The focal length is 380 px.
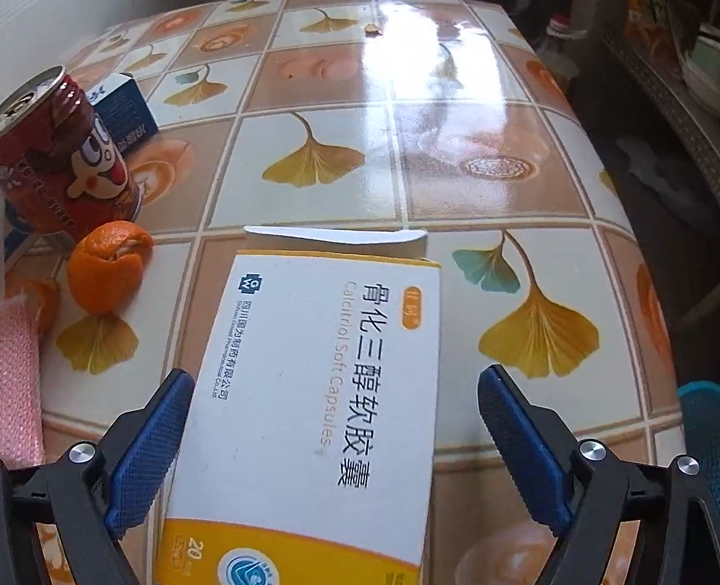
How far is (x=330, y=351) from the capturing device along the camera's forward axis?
10.5 centimetres

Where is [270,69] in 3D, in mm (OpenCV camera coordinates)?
(-66, -168, 247)

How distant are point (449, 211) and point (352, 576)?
5.87 inches

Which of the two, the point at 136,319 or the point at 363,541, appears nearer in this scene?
the point at 363,541

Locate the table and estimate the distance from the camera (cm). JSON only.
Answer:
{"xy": [392, 114], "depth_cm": 20.8}

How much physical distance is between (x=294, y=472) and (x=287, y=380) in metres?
0.026

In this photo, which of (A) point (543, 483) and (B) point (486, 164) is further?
(B) point (486, 164)

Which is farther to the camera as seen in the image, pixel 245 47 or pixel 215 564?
pixel 245 47

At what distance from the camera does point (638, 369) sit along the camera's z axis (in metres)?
0.127

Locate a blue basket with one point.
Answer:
(719,454)

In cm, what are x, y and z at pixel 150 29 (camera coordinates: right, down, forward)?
(-26.6, -33.5, 34.5)

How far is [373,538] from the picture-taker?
7.6cm

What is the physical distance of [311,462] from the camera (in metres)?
0.088

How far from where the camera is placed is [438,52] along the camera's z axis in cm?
24.8

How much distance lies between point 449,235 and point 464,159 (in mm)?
52

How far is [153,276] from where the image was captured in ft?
0.527

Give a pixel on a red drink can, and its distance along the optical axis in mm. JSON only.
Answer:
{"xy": [58, 157], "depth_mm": 119}

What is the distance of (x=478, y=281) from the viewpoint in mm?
151

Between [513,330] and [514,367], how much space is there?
0.60 inches

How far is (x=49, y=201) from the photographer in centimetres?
12.7
